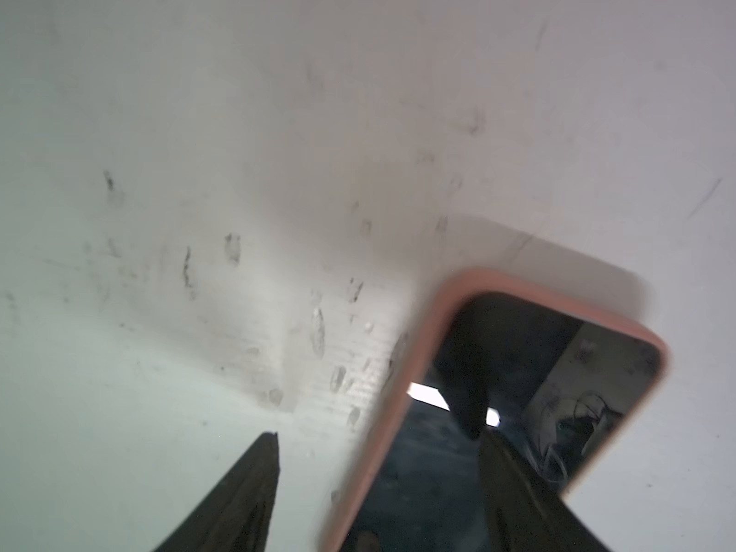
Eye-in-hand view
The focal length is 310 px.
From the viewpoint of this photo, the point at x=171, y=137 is 0.073 m away.
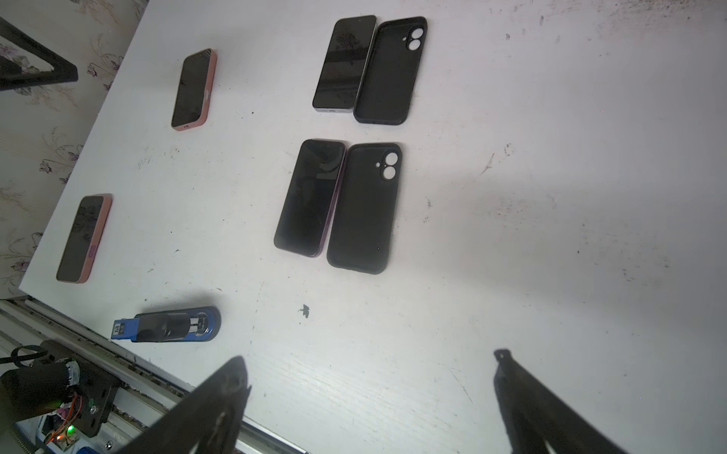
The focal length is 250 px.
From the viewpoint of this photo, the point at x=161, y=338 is 0.291 m away.
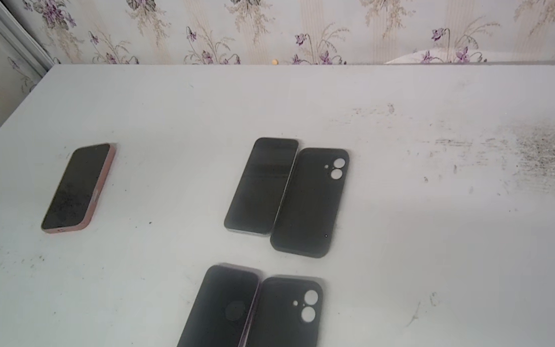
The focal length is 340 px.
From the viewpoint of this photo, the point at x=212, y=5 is 0.639 m away.
